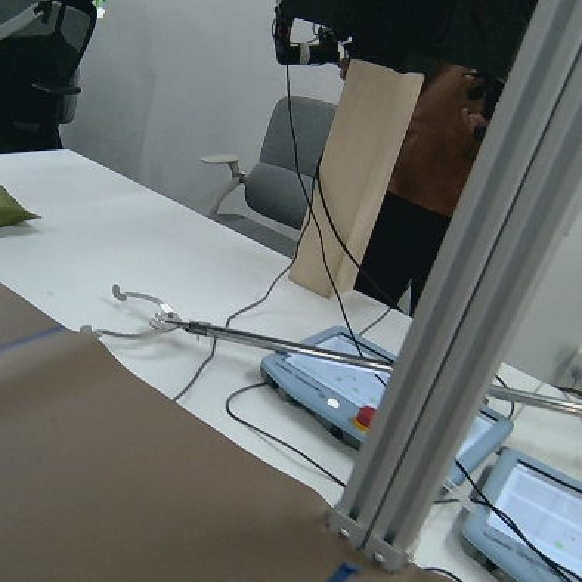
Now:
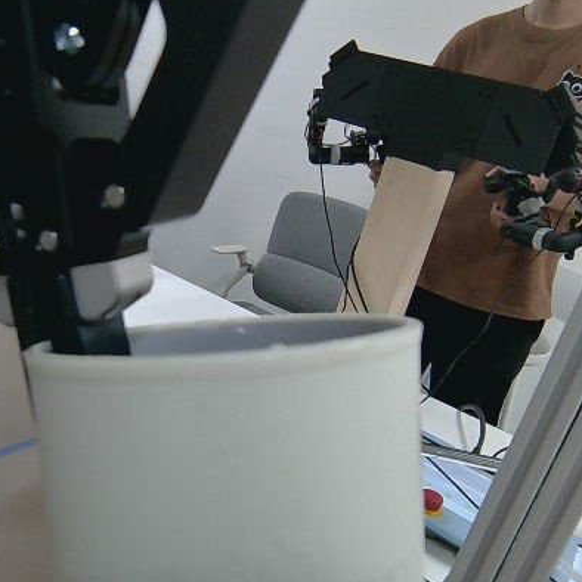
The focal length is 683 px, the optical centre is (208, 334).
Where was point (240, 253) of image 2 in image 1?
[231, 163]
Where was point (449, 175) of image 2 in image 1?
[417, 77]
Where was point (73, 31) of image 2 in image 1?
out of view
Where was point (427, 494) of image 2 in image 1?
[364, 410]
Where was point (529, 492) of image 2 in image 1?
[413, 415]
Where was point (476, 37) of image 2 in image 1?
out of view
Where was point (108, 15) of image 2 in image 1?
out of view
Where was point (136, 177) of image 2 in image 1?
out of view
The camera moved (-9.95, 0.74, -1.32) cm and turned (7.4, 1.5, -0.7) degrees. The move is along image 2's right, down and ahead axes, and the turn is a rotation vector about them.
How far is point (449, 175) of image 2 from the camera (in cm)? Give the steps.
Match in image 1: (417, 77)
Lens distortion: small
Without the rotation = (417, 77) rotated by (-7.4, -1.5, 0.7) degrees = (392, 177)
Disparity in x = 392 - 449 = -57 px
Pixels from centre = 392 - 208 = 184 px
Depth = (focal length · move right - pixels from centre · move ahead) / disparity = (683 · (-9.95) - 184 · (-1.32)) / (-57) = (-6795.85 - (-242.88)) / (-57) = -6552.97 / (-57) = 115.0 cm
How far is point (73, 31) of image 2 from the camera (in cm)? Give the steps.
Match in image 1: out of view, so can't triangulate
Depth by eye ≈ 16.0 cm
